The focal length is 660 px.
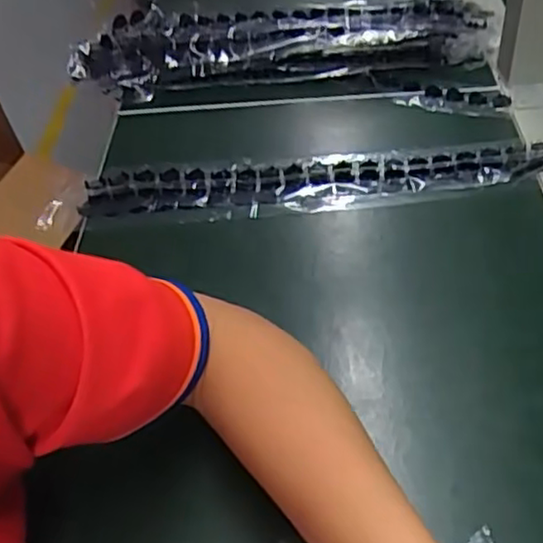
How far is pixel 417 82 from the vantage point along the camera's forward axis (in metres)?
0.594

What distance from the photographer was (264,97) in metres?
0.596

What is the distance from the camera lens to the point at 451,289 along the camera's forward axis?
0.438 meters

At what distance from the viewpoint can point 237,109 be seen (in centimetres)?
59.3

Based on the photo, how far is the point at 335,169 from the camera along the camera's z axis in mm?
514

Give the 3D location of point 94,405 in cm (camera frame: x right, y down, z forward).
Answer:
(-7.3, 5.5, 28.4)

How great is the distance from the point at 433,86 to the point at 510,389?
0.316 meters

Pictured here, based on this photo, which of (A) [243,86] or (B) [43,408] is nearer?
(B) [43,408]

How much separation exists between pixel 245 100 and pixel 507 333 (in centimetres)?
32.2

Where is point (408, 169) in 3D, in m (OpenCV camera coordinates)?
(0.106, -0.079, 0.502)

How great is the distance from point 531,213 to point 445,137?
0.346ft

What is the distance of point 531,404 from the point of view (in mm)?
372

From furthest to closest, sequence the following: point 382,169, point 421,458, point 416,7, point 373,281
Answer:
1. point 416,7
2. point 382,169
3. point 373,281
4. point 421,458

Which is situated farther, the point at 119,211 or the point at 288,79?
the point at 288,79

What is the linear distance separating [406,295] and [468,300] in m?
0.041

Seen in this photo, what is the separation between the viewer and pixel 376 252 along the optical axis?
18.18 inches

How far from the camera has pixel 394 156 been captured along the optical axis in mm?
520

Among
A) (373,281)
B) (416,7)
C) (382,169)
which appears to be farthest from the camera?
(416,7)

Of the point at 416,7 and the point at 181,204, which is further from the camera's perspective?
the point at 416,7

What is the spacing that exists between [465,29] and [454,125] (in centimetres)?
12.3

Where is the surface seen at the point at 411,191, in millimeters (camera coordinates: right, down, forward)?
(108, -61, 496)

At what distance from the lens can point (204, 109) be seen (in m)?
0.597

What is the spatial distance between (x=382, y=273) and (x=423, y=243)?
4.1 cm
